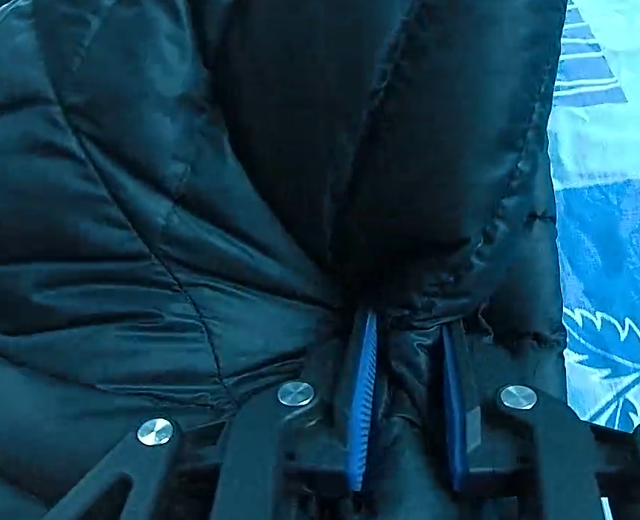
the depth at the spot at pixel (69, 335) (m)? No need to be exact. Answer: Roughly 0.11 m.
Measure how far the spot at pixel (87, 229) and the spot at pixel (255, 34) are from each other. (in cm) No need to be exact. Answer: They're about 6 cm apart.
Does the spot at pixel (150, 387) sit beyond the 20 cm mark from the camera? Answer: No
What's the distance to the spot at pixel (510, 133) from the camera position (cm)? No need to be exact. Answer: I'd say 9 cm.
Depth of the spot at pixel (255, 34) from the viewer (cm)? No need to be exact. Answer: 10 cm or so.
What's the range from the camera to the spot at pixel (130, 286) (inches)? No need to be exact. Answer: Depth: 4 in.
